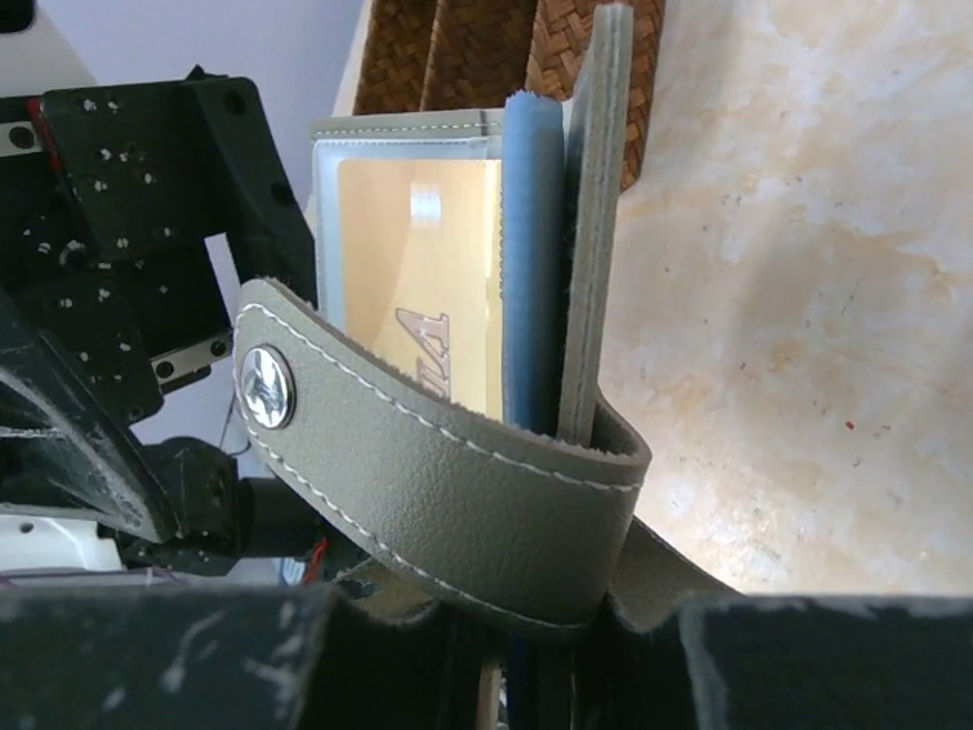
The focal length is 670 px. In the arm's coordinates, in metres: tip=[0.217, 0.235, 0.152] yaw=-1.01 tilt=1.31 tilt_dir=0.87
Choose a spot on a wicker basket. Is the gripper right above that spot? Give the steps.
Wicker basket: pixel (460, 46)
Where the gripper would land: (831, 500)
Gap right in the picture ≈ -0.144 m
Gap up in the picture ≈ 0.254 m
Picture right, in the arm's axes = (cos(yaw), sin(yaw)) = (cos(-1.01), sin(-1.01)) = (0.532, -0.847)
Picture up, in the arm's axes = (-sin(yaw), cos(yaw)) = (0.847, 0.532)
Move = gap right × picture right + gap up × picture up = -0.144 × (0.532, -0.847) + 0.254 × (0.847, 0.532) = (0.139, 0.257) m
New position = tip + move = (0.217, 0.235) + (0.139, 0.257) = (0.356, 0.492) m
Length of the move = √(0.139² + 0.257²) = 0.292 m
Lined up (within 0.02 m)? 0.292 ≥ 0.02, so no
